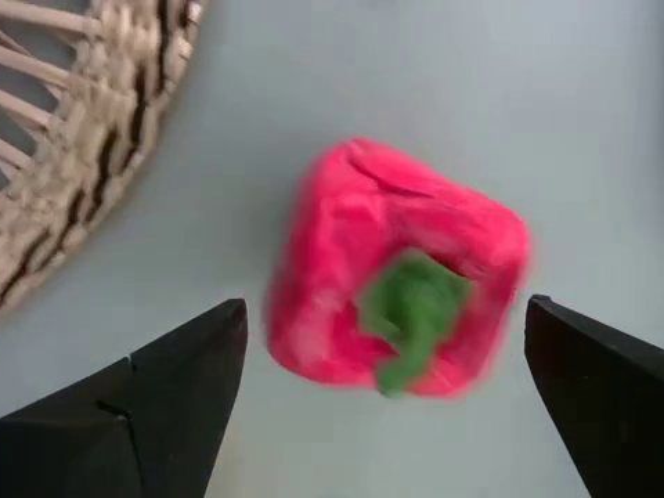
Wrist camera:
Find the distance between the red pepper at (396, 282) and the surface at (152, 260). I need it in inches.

4.0 inches.

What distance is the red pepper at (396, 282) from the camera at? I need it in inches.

4.7 inches.

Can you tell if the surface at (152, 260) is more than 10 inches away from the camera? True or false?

False.

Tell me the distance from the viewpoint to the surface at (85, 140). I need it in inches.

6.1 inches.

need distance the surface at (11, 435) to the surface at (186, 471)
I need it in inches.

1.6 inches.

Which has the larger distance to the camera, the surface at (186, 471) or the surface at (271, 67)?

The surface at (271, 67).

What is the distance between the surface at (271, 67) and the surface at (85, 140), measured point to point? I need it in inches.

2.7 inches.

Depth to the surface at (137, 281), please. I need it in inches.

6.8 inches.

